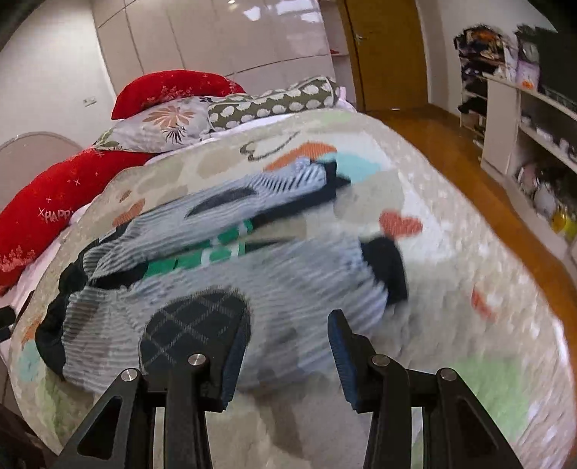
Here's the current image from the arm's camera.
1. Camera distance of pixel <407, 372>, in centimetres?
~6.4 cm
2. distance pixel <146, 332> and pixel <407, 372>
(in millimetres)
~200 mm
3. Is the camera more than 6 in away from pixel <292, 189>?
Yes
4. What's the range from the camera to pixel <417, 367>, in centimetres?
~11.1 cm
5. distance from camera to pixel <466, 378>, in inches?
~3.6 in
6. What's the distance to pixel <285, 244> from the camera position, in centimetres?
~19.7 cm
